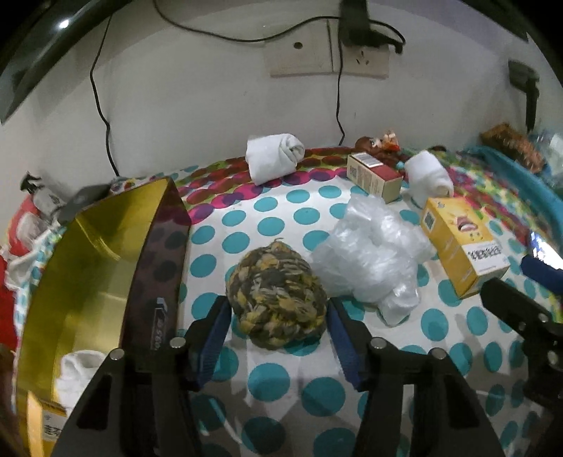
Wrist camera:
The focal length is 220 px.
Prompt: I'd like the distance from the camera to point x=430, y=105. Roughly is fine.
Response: 23 cm.

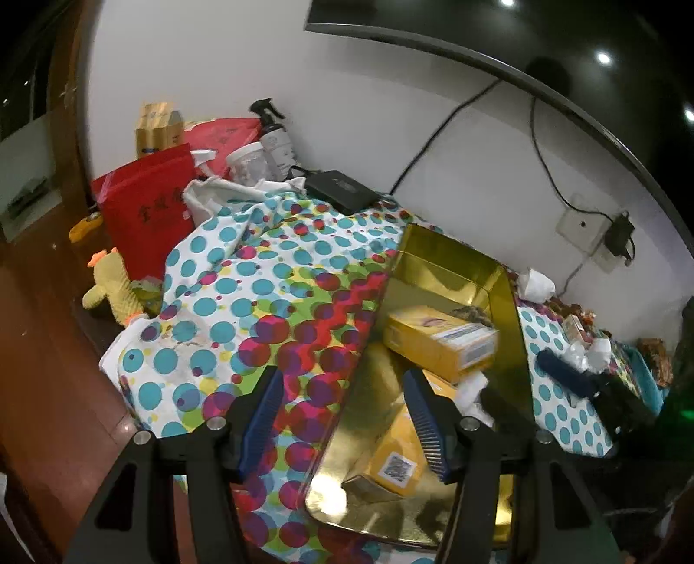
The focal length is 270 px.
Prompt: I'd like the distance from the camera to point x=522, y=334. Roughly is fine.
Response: 22 cm.

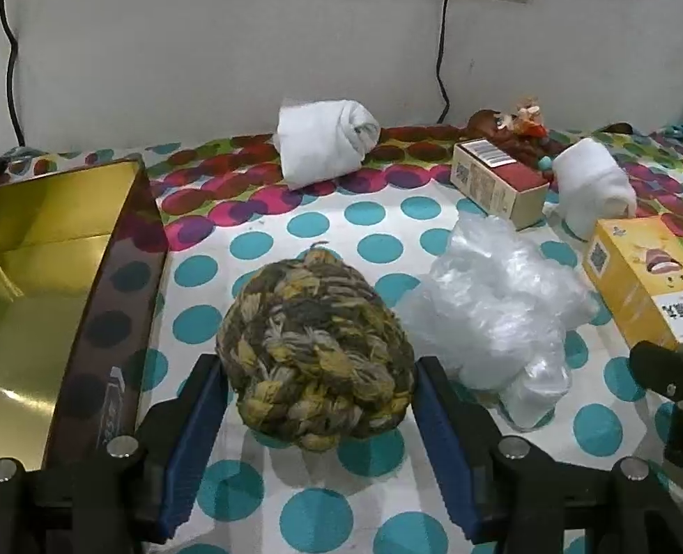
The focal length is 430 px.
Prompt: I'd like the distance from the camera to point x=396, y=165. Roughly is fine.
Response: 29 cm.

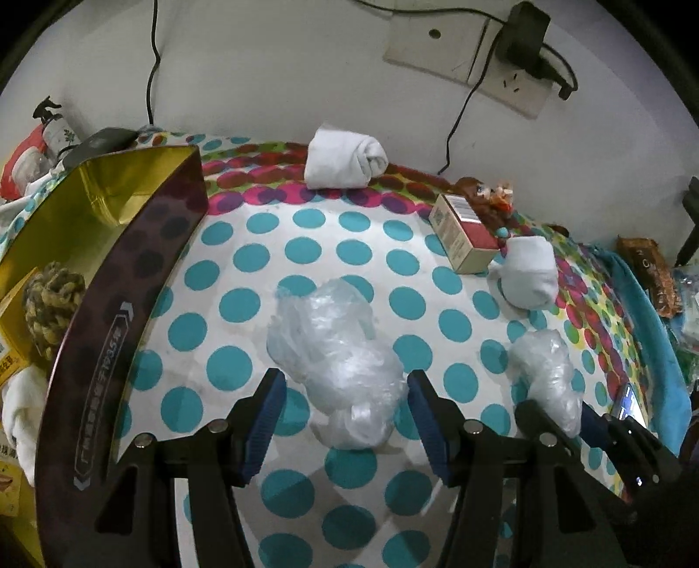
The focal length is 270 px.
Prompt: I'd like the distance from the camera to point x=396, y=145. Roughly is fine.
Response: 25 cm.

